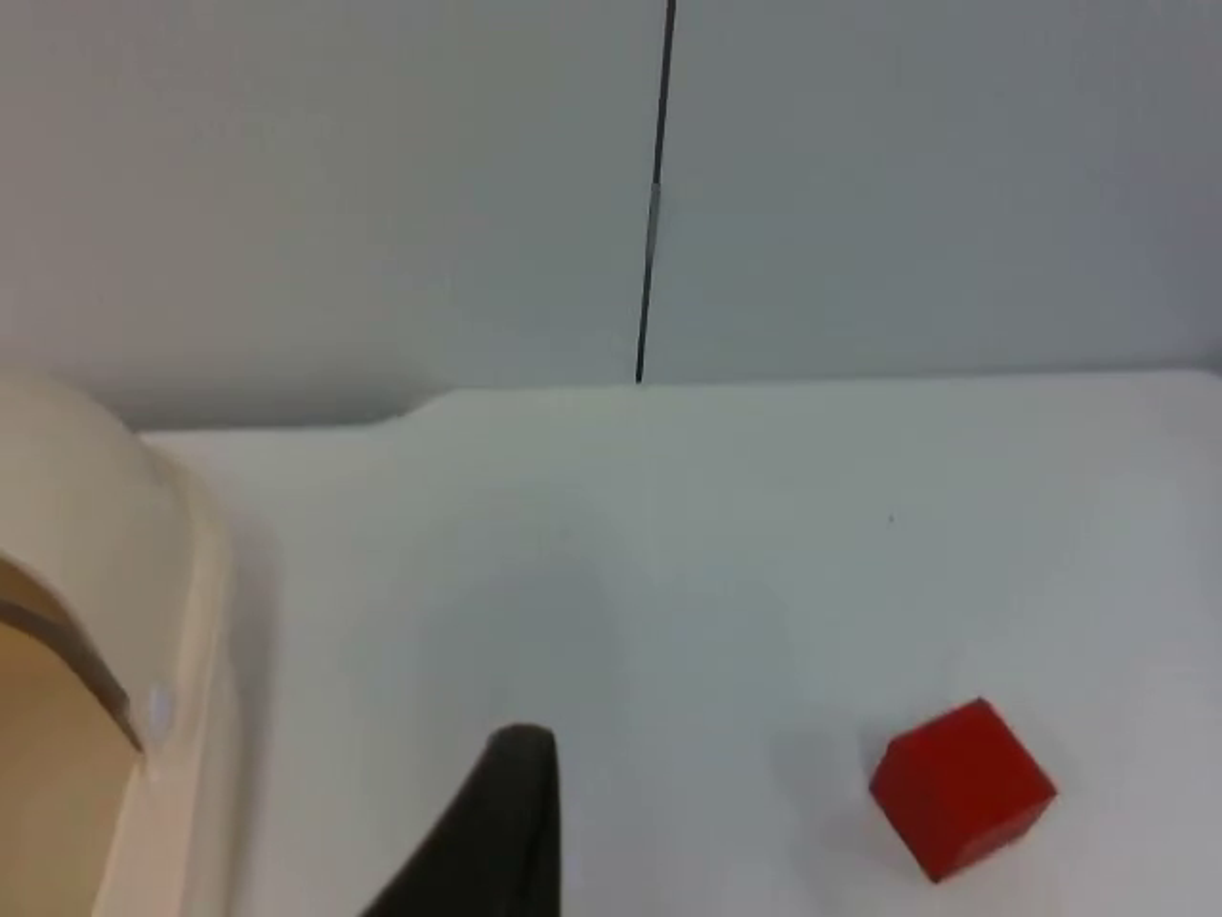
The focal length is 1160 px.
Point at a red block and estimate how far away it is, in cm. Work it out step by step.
Location: (959, 788)
Edge pixels: (894, 830), (1020, 742)
Span in the image = sqrt((1020 - 894)**2 + (830 - 742)**2) = 154 px
True span ~ 6.7 cm
Distance from the camera = focal length * true span / span in the image = 1160 * 6.7 / 154 = 50.5 cm
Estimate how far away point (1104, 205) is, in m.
0.607
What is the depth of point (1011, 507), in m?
0.637
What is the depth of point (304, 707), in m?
0.536
